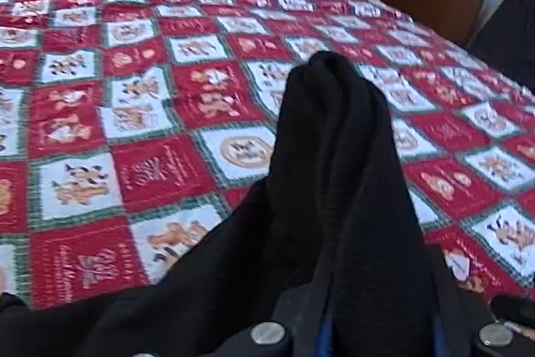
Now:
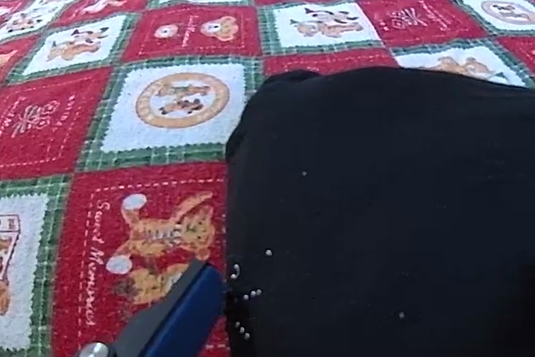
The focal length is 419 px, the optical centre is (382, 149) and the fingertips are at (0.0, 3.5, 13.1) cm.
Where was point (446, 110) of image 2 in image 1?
[114, 331]
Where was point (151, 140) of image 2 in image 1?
out of view
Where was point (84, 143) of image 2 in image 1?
out of view
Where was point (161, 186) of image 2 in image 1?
out of view
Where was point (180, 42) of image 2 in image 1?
out of view
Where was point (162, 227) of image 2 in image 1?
out of view
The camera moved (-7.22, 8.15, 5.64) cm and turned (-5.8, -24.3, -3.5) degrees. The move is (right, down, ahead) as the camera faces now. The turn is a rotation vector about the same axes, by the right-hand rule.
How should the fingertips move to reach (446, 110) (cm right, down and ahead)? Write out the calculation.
Match in image 1: (114, 331)
Lens distortion: too large to triangulate
Depth by eye ≈ 14.9 cm
Right of the camera = (x - centre x) * depth / focal length = (446 - 382) * 14.9 / 419 = 2.3 cm
Down from the camera = (y - centre y) * depth / focal length = (110 - 149) * 14.9 / 419 = -1.4 cm
From the fingertips = (right, down, depth) - fingertips = (2.3, -1.4, 14.9) - (0.0, 3.5, 13.1) = (2.3, -4.9, 1.8) cm
Would the fingertips close on that exact spot? no
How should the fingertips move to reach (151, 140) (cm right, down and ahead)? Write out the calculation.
Match in image 1: out of view, so can't triangulate
Depth by eye ≈ 18.0 cm
Right of the camera ≈ -11.2 cm
Down from the camera ≈ -0.4 cm
From the fingertips = (right, down, depth) - fingertips = (-11.2, -0.4, 18.0) - (0.0, 3.5, 13.1) = (-11.2, -3.9, 4.9) cm
Would the fingertips close on that exact spot? no
